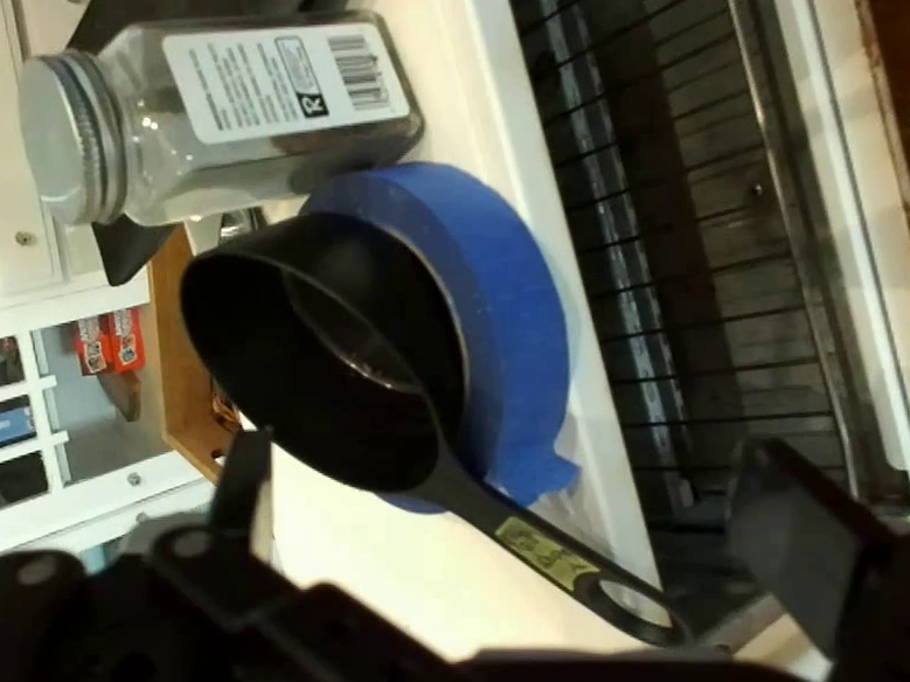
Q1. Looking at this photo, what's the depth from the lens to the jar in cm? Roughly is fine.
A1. 22 centimetres

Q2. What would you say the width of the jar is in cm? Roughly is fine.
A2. 5 centimetres

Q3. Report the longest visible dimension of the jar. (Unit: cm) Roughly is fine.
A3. 11 centimetres

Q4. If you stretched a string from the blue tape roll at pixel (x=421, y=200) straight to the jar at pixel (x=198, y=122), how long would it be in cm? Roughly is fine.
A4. 6 centimetres

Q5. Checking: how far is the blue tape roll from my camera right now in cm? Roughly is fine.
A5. 23 centimetres

